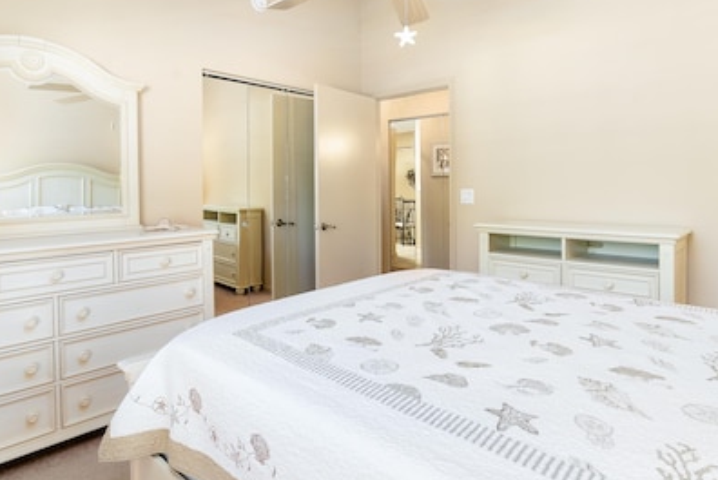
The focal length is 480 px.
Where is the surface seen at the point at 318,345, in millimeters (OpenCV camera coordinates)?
(-118, 293, 1430)

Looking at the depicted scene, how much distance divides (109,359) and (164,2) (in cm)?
215

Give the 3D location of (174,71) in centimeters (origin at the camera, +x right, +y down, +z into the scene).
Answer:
(-120, -111, 302)

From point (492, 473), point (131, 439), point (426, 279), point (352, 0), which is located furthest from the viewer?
point (352, 0)

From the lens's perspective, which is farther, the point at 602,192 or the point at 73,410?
the point at 602,192

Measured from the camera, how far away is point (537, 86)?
120 inches

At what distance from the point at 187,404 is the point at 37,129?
2018 mm

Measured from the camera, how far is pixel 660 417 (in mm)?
1008

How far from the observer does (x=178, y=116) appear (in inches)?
121

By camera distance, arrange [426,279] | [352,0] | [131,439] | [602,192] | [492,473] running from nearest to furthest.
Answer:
[492,473]
[131,439]
[426,279]
[602,192]
[352,0]

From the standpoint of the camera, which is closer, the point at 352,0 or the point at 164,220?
the point at 164,220

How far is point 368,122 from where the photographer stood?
401cm

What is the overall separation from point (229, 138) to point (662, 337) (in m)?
4.09

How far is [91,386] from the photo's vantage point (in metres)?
2.44

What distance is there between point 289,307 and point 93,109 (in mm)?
1888

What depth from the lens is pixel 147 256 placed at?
2553mm

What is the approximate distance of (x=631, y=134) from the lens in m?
2.72

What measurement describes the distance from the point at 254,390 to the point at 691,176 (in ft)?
8.30

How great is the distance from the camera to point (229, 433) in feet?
4.07

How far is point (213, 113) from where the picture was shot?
4208 millimetres

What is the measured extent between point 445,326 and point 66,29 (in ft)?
8.60

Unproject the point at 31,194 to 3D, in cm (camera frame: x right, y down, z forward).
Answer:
(-176, -26, 257)
